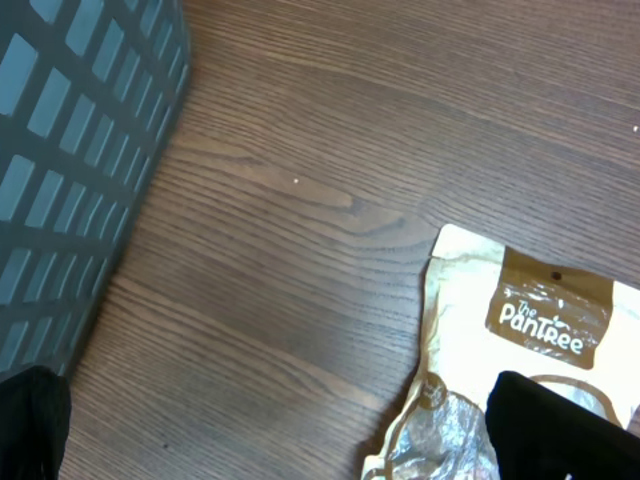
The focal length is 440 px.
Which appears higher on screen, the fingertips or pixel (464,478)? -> the fingertips
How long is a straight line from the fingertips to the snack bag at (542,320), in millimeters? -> 249 mm
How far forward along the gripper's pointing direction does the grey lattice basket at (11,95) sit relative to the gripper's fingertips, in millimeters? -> 88 mm
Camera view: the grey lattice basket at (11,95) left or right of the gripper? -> left
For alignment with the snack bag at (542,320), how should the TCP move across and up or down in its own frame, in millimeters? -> 174 mm right, 94 mm down
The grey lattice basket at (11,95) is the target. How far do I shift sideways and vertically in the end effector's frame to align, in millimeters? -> 91 mm left, 51 mm up
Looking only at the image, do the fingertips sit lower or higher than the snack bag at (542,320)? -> lower
